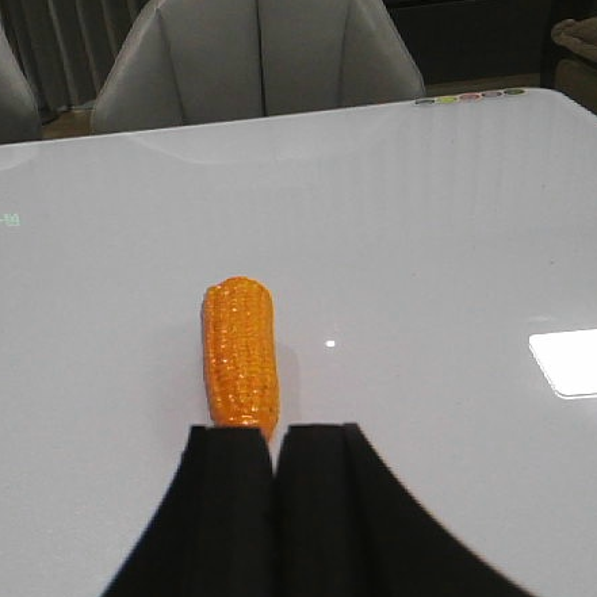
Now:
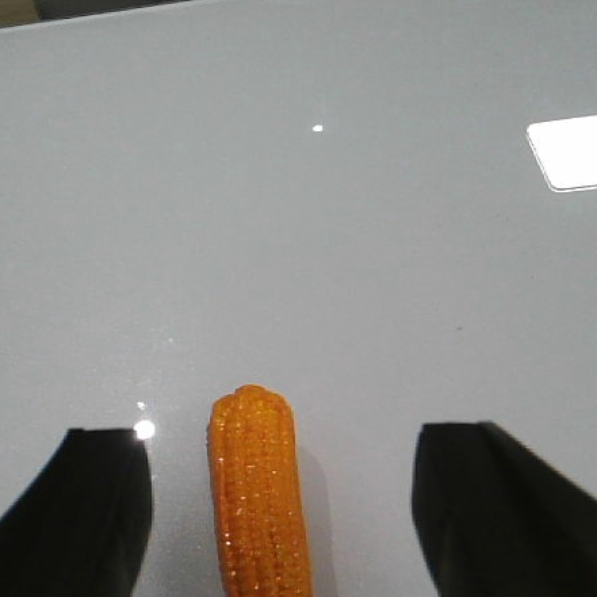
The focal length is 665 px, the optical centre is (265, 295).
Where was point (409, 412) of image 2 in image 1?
[371, 317]
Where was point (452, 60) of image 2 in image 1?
[416, 142]
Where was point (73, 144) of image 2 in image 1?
[110, 191]
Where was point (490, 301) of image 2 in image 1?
[441, 258]
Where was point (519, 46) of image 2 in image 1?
[468, 134]
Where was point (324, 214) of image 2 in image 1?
[308, 219]
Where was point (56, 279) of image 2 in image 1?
[86, 259]
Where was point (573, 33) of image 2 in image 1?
[511, 127]
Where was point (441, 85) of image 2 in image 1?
[407, 154]
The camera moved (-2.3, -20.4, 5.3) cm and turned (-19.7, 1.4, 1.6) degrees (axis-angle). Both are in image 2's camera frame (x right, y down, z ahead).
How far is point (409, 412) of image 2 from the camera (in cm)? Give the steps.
In image 1: (371, 317)
Lens distortion: small
Without the rotation = (371, 317) rotated by (19.7, -1.4, -1.6) degrees = (356, 79)
Disparity in y = 79 - 412 = -333 px
Pixels from centre = 79 - 295 = -216 px
Depth = (focal length * move down - pixels from centre * move ahead) / disparity = (665 * (-20.4) - (-216) * 5.3) / (-333) = (-13566 - (-1144.8)) / (-333) = -12421.2 / (-333) = 37.3 cm
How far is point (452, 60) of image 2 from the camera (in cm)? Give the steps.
In image 1: (416, 142)
Lens distortion: small
Without the rotation = (416, 142) rotated by (19.7, -1.4, -1.6) degrees = (413, -134)
Disparity in y = -134 - 60 = -194 px
Pixels from centre = -134 - 295 = -429 px
Depth = (focal length * move down - pixels from centre * move ahead) / disparity = (665 * (-20.4) - (-429) * 5.3) / (-194) = (-13566 - (-2273.7)) / (-194) = -11292.3 / (-194) = 58.2 cm
